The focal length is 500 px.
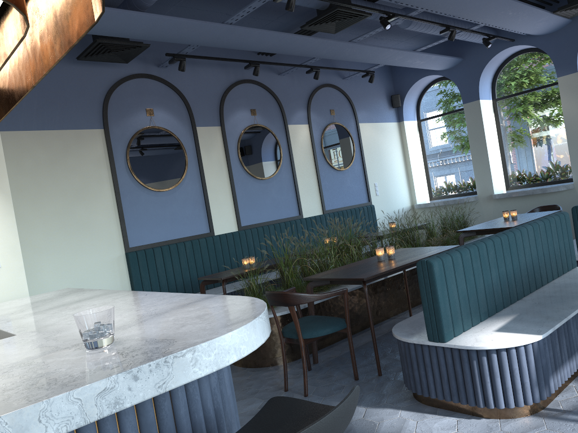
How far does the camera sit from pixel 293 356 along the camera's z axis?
178 inches

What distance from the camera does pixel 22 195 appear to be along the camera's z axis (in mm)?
5413

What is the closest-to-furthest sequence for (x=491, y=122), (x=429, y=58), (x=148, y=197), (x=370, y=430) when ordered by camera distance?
(x=370, y=430) < (x=148, y=197) < (x=429, y=58) < (x=491, y=122)

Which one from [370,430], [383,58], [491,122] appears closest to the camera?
[370,430]

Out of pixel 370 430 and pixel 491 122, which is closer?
pixel 370 430

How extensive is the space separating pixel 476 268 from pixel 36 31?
2827mm

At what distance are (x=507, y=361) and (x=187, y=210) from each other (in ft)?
15.7

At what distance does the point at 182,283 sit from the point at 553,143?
21.5ft

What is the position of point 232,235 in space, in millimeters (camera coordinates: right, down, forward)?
(-796, 268, 7098)

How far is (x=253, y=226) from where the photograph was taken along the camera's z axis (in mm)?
7406

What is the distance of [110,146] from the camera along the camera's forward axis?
6.09 m

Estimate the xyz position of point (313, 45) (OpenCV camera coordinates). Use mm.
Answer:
(321, -2240, 6546)

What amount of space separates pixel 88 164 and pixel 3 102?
3057 mm

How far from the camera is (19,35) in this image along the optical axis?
1.92 meters

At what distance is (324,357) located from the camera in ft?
14.7

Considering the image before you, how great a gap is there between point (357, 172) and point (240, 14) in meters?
4.38

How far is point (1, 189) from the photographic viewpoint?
12.7 ft

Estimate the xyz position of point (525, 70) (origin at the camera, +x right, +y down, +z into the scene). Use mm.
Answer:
(4102, -2537, 8671)

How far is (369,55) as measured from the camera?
7.42m

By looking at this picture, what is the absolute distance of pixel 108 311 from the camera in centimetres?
138

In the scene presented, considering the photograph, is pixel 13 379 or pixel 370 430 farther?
pixel 370 430

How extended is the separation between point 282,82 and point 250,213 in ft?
7.52

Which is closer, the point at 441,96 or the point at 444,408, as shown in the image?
the point at 444,408
